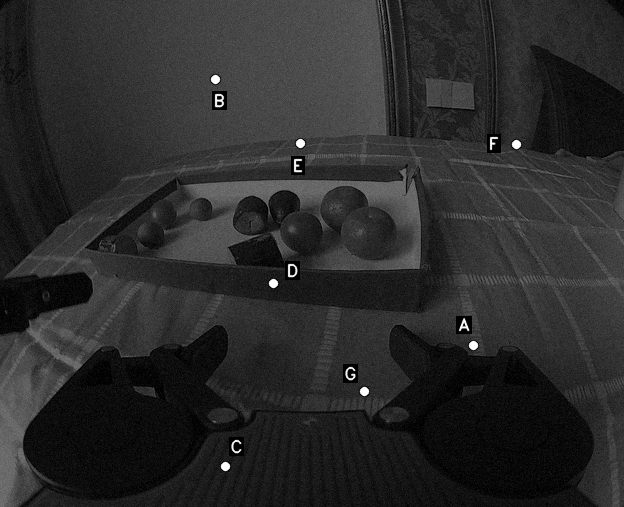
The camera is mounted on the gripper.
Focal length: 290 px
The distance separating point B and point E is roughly 42.3 cm.
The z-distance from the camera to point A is 15.1 cm.
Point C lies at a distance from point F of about 124.9 cm.
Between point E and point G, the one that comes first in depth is point G.
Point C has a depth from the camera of 4.1 cm.
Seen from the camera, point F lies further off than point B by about 11.4 cm.
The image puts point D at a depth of 19.0 cm.
